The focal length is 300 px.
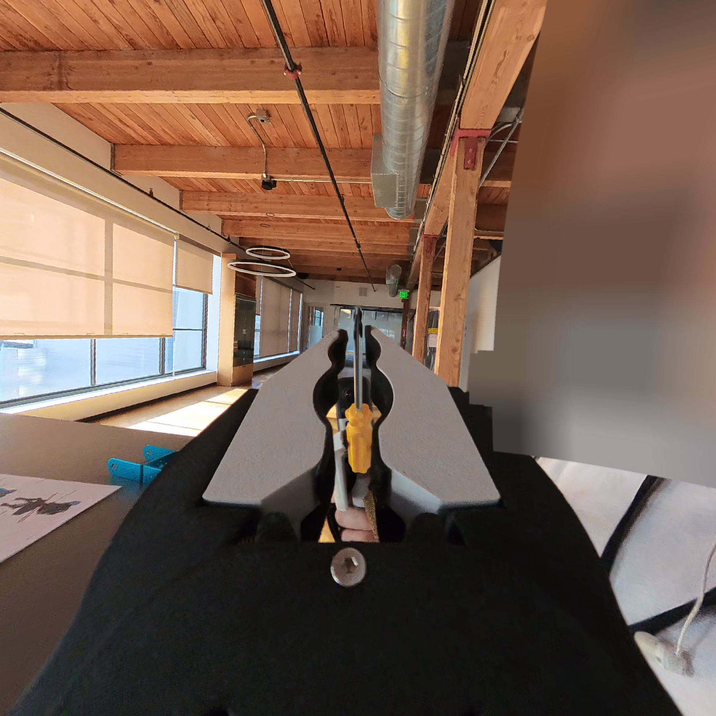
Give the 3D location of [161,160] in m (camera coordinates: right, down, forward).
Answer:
(-2.379, -2.392, 3.632)

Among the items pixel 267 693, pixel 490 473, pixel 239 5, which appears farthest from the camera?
pixel 239 5

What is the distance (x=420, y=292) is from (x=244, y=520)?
472.8cm

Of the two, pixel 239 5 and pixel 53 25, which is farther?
pixel 53 25

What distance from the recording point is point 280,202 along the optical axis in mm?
4725

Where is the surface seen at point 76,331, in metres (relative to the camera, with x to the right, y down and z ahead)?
(-3.329, -0.311, 3.554)

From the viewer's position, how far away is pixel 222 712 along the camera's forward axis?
0.037 metres

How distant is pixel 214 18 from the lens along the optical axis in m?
2.051

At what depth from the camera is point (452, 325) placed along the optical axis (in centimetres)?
231.4

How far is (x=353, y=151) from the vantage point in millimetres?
3382

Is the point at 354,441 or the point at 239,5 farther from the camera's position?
the point at 239,5

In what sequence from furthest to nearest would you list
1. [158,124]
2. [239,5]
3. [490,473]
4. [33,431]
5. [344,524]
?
[158,124]
[239,5]
[33,431]
[344,524]
[490,473]

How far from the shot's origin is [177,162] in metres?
3.613

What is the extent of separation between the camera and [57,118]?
3092 millimetres

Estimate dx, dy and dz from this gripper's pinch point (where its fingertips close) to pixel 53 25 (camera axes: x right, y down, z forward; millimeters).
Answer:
(-2215, -2408, 2036)

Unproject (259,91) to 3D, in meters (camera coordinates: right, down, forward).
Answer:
(-0.743, -2.017, 2.270)

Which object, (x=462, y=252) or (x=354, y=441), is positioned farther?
(x=462, y=252)

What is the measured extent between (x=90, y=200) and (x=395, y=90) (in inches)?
153.28

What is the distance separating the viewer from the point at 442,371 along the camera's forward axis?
2351mm

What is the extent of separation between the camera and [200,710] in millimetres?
37

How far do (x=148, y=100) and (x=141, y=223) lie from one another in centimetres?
229.8

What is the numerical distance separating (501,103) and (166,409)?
16.890 ft

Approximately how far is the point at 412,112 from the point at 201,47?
5.869 ft

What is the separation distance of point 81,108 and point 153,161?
690mm

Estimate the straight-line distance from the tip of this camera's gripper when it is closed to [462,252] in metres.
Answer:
2.375

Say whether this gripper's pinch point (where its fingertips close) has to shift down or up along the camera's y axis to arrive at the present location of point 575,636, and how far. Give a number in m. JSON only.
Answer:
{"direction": "down", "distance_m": 0.054}

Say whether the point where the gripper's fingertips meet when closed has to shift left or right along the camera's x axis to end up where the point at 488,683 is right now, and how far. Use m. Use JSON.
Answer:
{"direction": "right", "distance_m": 0.017}
